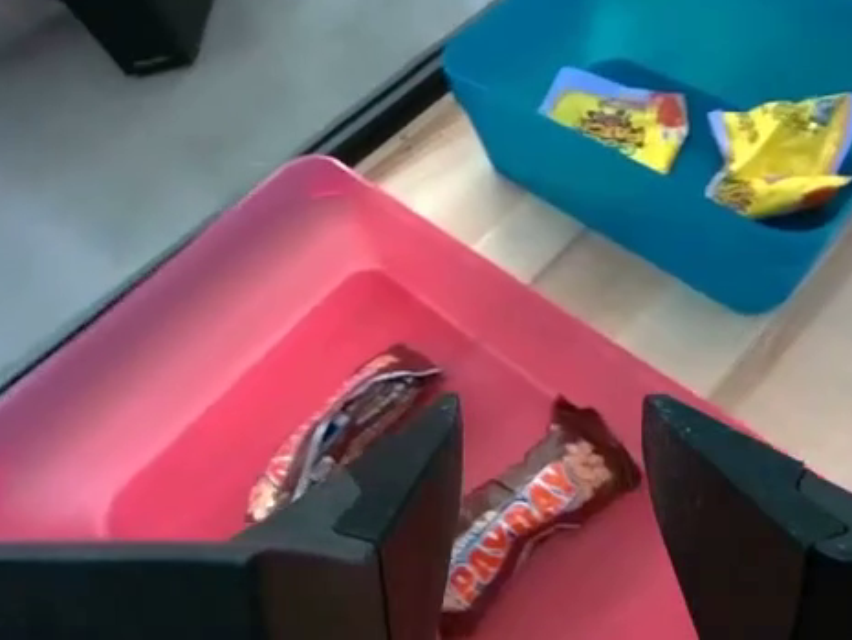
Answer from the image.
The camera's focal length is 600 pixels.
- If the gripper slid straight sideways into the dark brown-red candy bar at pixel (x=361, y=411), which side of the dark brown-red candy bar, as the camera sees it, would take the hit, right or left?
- Right
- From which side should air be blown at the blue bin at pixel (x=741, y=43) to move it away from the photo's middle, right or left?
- Left
